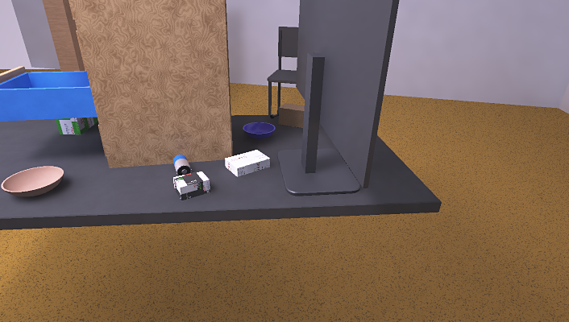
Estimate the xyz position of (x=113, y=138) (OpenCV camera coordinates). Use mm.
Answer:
(-405, -54, 758)

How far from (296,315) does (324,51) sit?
100.3 centimetres

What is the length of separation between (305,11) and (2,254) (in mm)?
1695

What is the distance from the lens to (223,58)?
733 mm

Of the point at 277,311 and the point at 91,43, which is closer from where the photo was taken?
the point at 91,43

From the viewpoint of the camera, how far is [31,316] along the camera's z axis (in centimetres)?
119.9

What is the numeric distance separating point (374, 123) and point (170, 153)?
55.2 cm

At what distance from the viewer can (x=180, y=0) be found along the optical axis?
66.2 cm

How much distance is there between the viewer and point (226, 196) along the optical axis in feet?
2.284

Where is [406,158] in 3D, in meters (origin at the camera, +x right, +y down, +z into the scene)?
(0.931, -0.015, 2.489)

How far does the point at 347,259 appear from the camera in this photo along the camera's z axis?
1518mm

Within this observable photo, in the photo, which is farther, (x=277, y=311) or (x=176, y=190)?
(x=277, y=311)

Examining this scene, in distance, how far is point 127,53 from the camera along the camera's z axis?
684 millimetres

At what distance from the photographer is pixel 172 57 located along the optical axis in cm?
70.8

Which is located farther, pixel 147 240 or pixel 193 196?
pixel 147 240

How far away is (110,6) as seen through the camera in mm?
639

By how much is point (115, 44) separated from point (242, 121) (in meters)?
0.495
